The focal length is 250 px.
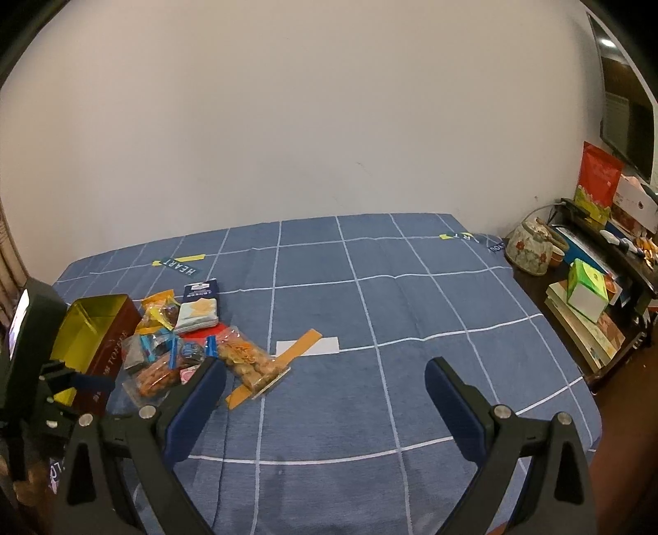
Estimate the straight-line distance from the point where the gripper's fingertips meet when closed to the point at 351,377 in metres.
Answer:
0.142

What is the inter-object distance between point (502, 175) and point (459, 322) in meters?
0.506

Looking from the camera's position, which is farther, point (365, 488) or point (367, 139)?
point (367, 139)

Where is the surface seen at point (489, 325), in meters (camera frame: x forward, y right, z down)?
(0.291, 0.228, 0.057)

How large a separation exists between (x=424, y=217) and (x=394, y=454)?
0.517 m

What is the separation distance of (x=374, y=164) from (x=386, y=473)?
0.545m

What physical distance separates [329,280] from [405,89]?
1.446 feet

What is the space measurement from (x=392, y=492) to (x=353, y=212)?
1.770ft

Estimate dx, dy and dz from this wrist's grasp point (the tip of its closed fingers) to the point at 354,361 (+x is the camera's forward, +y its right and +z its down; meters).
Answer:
(0.141, 0.032, 0.050)

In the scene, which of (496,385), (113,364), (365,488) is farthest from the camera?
(113,364)

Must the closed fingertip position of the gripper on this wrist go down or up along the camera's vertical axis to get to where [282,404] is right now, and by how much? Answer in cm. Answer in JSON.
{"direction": "down", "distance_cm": 8.5}

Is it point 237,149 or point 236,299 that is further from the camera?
point 237,149

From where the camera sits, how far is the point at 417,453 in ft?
0.590

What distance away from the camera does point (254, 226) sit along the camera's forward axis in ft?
1.841

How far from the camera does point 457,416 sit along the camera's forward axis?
0.231 feet

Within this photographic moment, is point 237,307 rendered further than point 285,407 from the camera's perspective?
Yes

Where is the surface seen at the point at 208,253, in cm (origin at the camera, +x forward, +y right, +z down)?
(48.1, -23.8, -6.3)

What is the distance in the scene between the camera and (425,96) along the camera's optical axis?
406 millimetres

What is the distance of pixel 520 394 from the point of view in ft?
0.670

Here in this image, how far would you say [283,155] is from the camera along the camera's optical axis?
1.579 ft

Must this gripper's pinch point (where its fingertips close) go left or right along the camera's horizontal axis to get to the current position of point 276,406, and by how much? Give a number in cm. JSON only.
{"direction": "left", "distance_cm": 4.9}

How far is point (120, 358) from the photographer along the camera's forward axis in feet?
0.861

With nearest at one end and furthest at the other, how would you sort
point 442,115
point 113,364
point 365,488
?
point 365,488 → point 113,364 → point 442,115

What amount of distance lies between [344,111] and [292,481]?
23.25 inches

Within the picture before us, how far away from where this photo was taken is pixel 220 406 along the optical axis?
0.228 meters

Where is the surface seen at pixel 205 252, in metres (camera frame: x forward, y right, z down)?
(0.488, -0.250, -0.067)

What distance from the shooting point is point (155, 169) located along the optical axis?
1.487 ft
